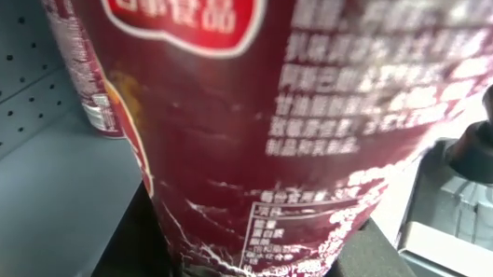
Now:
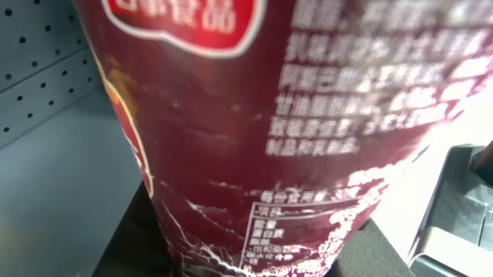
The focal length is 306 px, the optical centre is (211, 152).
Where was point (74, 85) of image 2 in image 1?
[43, 110]
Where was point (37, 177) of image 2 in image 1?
[8, 207]
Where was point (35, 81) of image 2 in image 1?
[2, 109]
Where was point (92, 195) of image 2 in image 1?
[64, 220]
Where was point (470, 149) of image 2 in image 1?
[443, 142]
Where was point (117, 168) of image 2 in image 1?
[89, 191]
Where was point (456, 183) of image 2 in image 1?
[431, 176]
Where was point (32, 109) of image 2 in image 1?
[0, 138]
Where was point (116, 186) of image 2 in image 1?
[89, 209]
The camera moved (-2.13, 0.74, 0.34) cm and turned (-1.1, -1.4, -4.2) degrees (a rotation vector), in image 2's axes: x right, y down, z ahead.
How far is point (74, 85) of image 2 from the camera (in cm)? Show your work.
Same point in image 1: (43, 110)
Lens distortion: small
Corrected for the turn = (43, 110) rotated by (1.1, 1.4, 4.2) degrees = (56, 93)
Parallax in x = 56 − 74 = -18 px
Pixels from centre = 56 − 211 = -155 px
Depth = (focal length × move right − pixels from centre × move ahead) ÷ parallax = (306 × (-2.13) − (-155) × 0.34) ÷ (-18) = (-651.78 − (-52.7)) ÷ (-18) = -599.08 ÷ (-18) = 33.3 cm
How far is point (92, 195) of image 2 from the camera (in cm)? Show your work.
Same point in image 1: (64, 220)
Lens distortion: small
Corrected for the turn = (64, 220) rotated by (1.1, 1.4, 4.2) degrees = (69, 203)
Parallax in x = 69 − 92 = -23 px
Pixels from centre = 69 − 211 = -142 px
Depth = (focal length × move right − pixels from centre × move ahead) ÷ parallax = (306 × (-2.13) − (-142) × 0.34) ÷ (-23) = (-651.78 − (-48.28)) ÷ (-23) = -603.5 ÷ (-23) = 26.2 cm
